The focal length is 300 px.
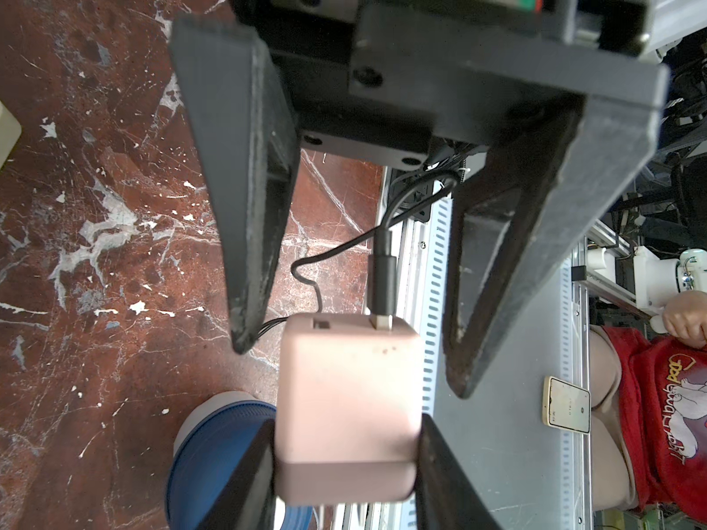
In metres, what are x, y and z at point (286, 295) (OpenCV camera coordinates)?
(-0.070, 0.030, 0.306)

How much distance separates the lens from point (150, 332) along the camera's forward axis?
239 mm

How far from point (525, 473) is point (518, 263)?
56.8 centimetres

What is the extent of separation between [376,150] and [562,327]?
25.81 inches

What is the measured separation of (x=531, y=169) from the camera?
0.079m

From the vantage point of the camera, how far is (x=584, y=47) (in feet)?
0.212

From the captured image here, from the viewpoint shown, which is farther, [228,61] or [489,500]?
[489,500]

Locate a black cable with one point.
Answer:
(382,270)

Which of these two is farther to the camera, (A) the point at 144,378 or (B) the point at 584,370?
(B) the point at 584,370

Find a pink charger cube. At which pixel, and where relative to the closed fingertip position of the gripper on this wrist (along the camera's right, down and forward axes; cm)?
(346, 404), offset (0.2, -1.5, -1.6)

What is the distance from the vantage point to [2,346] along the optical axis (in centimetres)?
19.2

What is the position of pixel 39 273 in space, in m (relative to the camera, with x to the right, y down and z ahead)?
(-0.228, 0.006, 0.206)

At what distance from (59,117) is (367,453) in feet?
1.030

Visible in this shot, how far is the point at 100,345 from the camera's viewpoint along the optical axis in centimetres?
22.0

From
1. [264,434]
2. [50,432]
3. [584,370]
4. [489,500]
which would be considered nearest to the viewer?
[264,434]

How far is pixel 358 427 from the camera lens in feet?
0.264

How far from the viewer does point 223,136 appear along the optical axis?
0.222 feet

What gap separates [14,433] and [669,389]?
109.3 centimetres

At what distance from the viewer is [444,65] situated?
0.065 m
